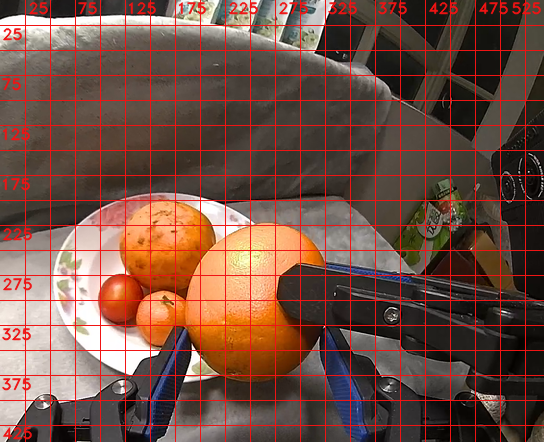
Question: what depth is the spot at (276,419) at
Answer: Approximately 148mm

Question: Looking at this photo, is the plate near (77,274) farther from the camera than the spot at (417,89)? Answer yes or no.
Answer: No

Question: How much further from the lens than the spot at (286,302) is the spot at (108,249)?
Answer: Approximately 111mm

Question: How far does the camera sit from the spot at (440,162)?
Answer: Approximately 575mm

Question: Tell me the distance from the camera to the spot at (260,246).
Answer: Approximately 111mm

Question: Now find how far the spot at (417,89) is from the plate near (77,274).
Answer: Approximately 2023mm

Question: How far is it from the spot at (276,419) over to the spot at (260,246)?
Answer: Approximately 123mm

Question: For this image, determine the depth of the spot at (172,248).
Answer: Approximately 171mm

